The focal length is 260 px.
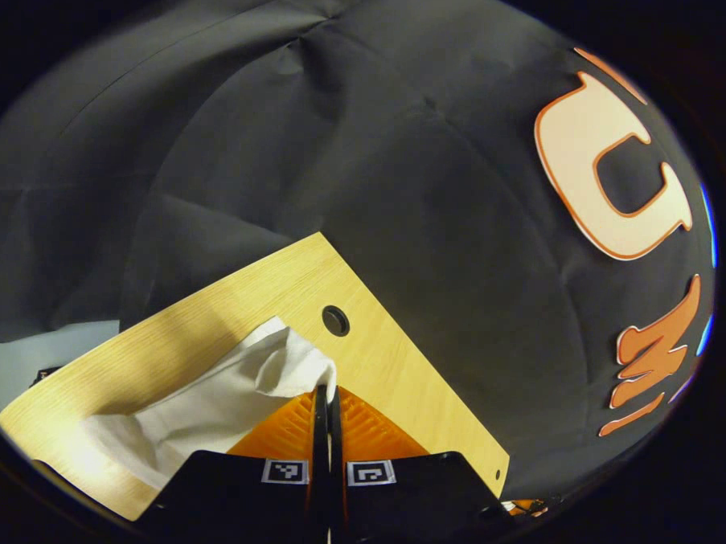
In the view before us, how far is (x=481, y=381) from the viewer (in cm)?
51.4

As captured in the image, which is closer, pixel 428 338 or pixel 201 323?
pixel 201 323

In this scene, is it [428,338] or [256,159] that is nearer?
[256,159]

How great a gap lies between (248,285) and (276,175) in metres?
0.219

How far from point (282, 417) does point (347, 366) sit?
27.9cm

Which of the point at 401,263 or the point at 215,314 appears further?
the point at 401,263

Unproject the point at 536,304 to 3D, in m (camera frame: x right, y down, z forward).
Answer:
(0.307, 0.059, 0.375)

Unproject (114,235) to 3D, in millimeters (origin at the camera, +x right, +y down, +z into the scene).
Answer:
(-451, -85, 303)

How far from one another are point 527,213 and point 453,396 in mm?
504

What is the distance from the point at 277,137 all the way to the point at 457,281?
403mm

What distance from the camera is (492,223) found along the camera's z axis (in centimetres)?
35.6

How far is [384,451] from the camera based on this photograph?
7.3 centimetres

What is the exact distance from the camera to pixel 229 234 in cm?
43.2

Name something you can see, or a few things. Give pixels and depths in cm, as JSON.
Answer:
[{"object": "table", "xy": [200, 329], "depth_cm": 22.6}]

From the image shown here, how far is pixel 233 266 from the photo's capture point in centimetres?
47.2

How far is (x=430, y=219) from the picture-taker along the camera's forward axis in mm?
398

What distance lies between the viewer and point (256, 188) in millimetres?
393

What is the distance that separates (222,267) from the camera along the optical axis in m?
0.463
